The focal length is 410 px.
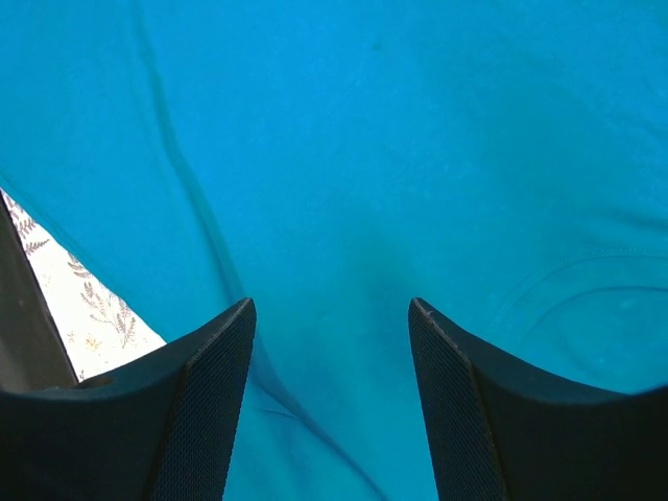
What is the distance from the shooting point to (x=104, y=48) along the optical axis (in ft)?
0.995

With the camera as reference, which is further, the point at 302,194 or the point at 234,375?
the point at 302,194

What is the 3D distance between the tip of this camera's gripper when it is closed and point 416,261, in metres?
0.115

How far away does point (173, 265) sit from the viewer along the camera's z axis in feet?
0.925

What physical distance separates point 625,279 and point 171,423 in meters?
0.246

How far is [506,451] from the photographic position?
6.5 centimetres

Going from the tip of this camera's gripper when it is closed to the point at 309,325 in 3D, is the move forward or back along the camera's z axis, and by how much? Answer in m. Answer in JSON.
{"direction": "forward", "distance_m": 0.112}

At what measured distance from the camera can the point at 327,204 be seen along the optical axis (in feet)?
0.865

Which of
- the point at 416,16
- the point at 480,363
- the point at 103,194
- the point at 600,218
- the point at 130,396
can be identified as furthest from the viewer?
the point at 103,194

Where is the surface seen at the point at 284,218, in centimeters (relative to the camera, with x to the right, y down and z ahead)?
(-3.3, -2.4, 26.9)

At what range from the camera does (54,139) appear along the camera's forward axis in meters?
0.308

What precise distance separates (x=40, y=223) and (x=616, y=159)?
0.391 metres

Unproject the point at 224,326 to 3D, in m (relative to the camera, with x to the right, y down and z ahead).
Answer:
(-0.030, 0.020, 0.114)

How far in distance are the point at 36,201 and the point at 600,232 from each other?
1.268ft

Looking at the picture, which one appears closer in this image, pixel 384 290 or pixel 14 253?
pixel 384 290

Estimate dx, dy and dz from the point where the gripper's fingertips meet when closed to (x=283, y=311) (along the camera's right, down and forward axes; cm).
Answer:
(-3.2, 1.7, 11.6)

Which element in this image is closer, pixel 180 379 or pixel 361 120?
pixel 180 379

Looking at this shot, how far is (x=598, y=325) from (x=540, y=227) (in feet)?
0.208

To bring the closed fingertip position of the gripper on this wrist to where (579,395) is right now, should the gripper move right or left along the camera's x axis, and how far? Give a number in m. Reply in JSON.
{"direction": "right", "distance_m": 0.041}

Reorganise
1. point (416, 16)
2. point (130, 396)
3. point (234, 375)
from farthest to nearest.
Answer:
1. point (416, 16)
2. point (234, 375)
3. point (130, 396)

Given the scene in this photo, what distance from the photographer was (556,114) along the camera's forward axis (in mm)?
239

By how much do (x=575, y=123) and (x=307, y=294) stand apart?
0.190 metres

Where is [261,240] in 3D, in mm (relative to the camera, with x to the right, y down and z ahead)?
(-48, -10, 271)

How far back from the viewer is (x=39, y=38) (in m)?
0.316

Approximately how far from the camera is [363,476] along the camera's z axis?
0.248 metres

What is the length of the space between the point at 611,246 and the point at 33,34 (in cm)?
43.4

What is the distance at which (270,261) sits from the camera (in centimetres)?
26.9
